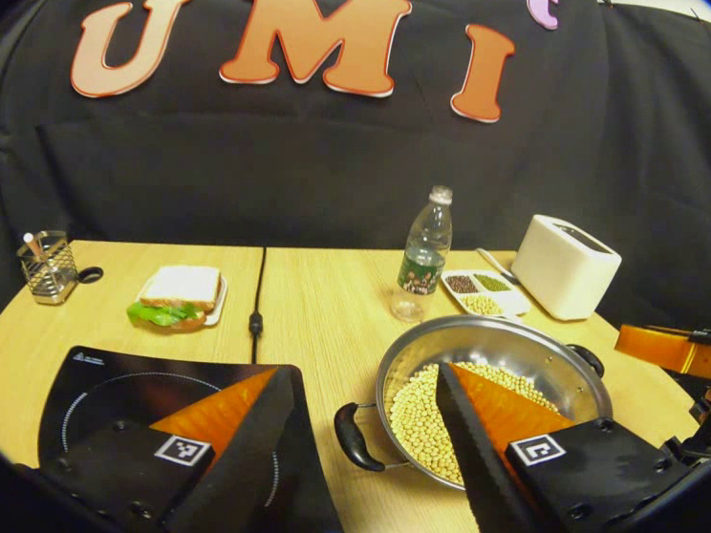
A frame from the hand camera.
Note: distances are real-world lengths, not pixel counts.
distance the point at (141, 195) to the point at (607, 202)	50.2 inches
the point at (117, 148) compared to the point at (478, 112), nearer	the point at (117, 148)
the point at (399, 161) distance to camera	24.5 inches
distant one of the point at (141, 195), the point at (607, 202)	the point at (607, 202)
